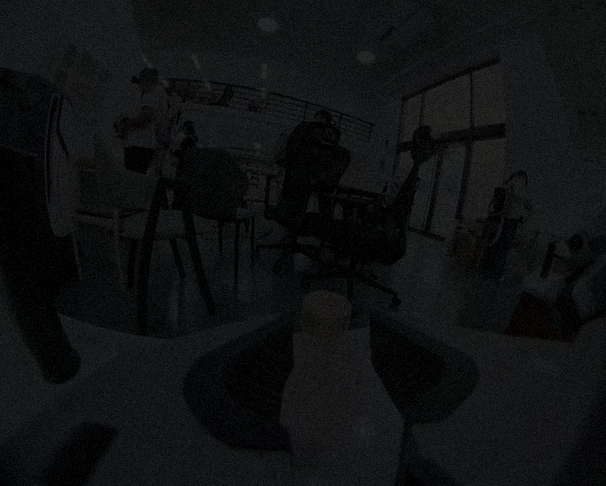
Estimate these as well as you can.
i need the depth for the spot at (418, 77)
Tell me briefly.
Roughly 3.31 meters from the viewpoint.
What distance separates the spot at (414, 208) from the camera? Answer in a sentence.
The depth is 4.51 meters.
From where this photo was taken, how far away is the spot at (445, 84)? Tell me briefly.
Maybe 2.97 meters.
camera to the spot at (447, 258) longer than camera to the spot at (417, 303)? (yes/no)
Yes
